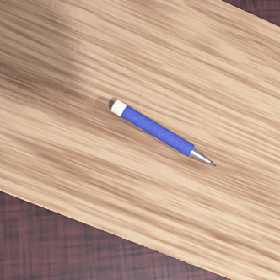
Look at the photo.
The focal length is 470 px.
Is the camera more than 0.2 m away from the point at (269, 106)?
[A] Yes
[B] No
A

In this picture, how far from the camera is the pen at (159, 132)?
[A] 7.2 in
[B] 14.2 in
B

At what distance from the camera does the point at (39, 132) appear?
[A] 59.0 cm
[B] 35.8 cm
B

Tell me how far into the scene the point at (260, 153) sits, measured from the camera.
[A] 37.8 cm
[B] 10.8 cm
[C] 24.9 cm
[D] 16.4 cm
A

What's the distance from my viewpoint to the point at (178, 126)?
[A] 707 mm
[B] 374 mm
B

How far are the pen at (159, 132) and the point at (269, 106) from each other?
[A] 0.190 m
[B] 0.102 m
B

